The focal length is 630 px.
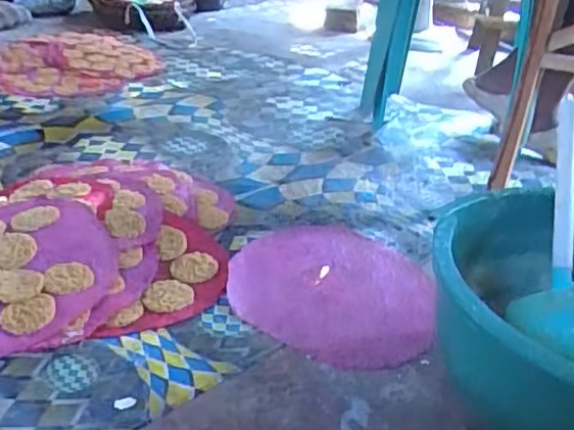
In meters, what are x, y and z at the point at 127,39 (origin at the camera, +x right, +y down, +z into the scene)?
(-0.635, -0.698, 2.472)

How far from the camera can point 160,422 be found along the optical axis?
753 mm

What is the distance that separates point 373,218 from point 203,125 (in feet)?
2.03

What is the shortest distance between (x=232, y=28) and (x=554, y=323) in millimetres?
2158

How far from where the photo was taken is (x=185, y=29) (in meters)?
2.44

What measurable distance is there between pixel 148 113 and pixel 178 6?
1.03 meters

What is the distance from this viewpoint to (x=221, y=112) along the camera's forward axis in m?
1.72

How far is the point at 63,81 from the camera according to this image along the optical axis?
5.995 feet

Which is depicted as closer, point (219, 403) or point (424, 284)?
point (219, 403)

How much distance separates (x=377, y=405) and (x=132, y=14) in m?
2.05

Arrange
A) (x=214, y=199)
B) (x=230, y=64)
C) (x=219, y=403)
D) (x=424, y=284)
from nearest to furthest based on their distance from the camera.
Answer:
1. (x=219, y=403)
2. (x=424, y=284)
3. (x=214, y=199)
4. (x=230, y=64)

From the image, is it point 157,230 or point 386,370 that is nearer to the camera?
point 386,370

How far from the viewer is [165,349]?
862mm

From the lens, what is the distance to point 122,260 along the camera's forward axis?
101.4 cm

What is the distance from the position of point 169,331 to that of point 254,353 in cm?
12.8

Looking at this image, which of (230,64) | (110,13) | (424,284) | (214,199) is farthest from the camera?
(110,13)

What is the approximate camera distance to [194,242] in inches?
43.11

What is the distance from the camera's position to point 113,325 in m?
0.89

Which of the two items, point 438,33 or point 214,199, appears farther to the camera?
point 438,33

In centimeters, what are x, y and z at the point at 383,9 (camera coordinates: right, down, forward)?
(23.6, -50.3, 152.0)

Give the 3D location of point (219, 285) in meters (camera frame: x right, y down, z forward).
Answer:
(-0.107, 0.111, 0.994)

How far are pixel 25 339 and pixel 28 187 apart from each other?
41.6 centimetres

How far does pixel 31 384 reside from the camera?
791mm
